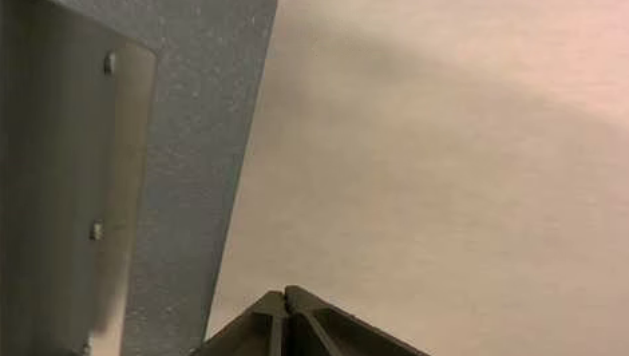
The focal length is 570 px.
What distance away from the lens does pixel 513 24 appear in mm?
168

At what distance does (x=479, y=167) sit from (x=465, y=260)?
34 mm

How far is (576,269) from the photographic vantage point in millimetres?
204

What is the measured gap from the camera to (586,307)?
210mm

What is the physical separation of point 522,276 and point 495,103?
0.211 ft

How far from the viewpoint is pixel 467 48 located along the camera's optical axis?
17.0 centimetres

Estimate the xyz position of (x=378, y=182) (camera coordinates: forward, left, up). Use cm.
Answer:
(18.6, -2.0, -0.2)

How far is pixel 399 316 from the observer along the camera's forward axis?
0.21 metres

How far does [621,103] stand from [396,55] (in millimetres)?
69

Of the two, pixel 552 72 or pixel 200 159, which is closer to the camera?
pixel 200 159

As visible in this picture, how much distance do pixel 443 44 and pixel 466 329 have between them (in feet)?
0.34

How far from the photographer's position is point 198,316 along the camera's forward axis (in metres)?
0.10

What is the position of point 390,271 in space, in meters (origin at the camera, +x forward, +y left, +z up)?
(0.200, -0.025, -0.032)

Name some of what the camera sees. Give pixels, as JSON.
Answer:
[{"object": "grey handle", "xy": [75, 224]}]

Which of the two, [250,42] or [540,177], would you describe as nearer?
[250,42]

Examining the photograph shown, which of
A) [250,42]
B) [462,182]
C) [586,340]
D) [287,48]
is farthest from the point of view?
[586,340]

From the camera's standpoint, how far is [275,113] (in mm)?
174

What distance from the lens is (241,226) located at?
0.620ft
